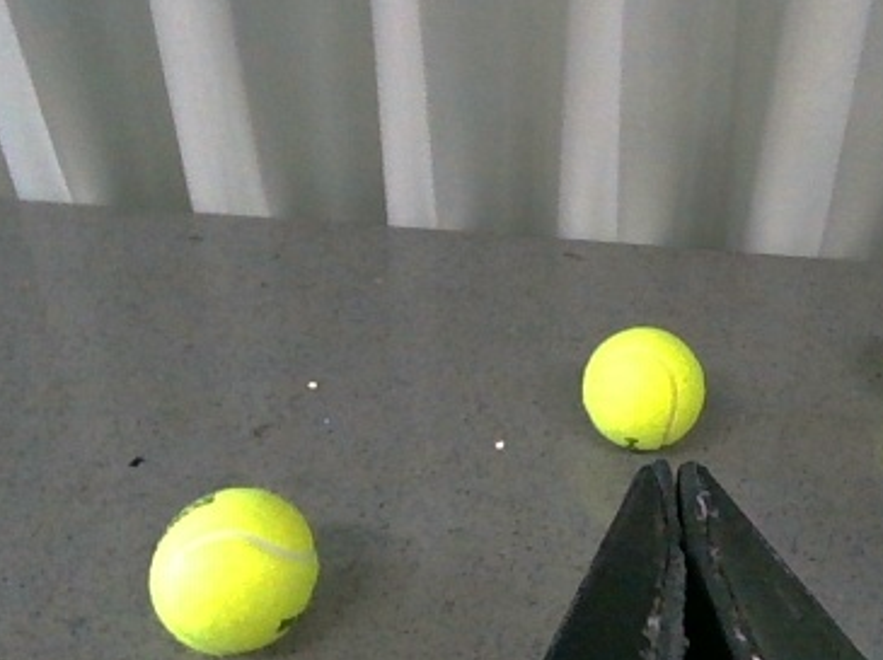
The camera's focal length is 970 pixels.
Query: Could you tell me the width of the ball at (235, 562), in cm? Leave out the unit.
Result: 6.7
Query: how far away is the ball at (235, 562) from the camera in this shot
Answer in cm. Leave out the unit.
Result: 39.0
